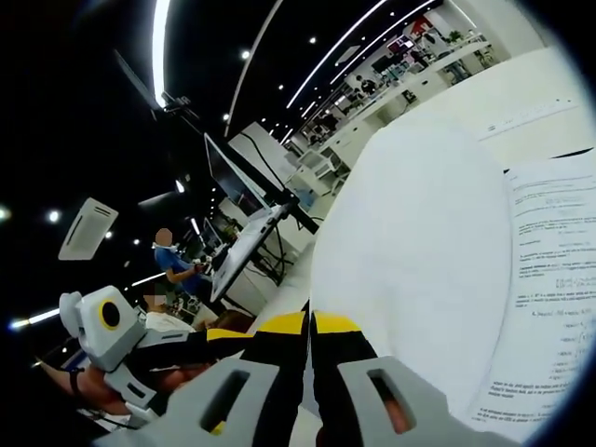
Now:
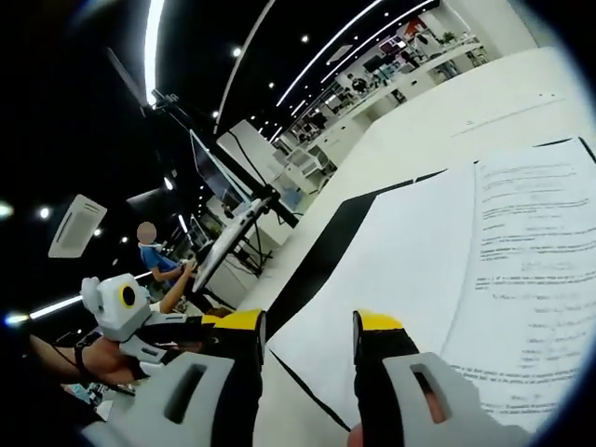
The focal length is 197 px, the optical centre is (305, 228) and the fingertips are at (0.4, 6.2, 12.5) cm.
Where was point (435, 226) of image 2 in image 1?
[467, 238]
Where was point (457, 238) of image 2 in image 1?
[492, 253]
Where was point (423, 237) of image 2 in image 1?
[455, 250]
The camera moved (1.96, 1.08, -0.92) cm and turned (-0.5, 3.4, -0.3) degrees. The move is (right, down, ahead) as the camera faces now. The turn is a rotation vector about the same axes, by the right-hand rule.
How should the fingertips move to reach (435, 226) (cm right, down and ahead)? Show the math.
Match in image 1: (467, 238)
Lens distortion: too large to triangulate
Depth by eye ≈ 17.6 cm
Right of the camera ≈ 13.8 cm
Down from the camera ≈ -0.1 cm
Offset = (right, down, depth) − fingertips = (13.8, -0.1, 17.6) − (0.4, 6.2, 12.5) = (13.4, -6.3, 5.1) cm
Would the fingertips close on that exact spot? no
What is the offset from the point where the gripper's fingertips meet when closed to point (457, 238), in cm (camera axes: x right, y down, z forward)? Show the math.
Match in image 1: (492, 253)
Lens distortion: too large to triangulate
Depth by eye ≈ 14.2 cm
Right of the camera ≈ 14.1 cm
Down from the camera ≈ 1.0 cm
Offset = (right, down, depth) − fingertips = (14.1, 1.0, 14.2) − (0.4, 6.2, 12.5) = (13.7, -5.2, 1.7) cm
Would the fingertips close on that exact spot? no
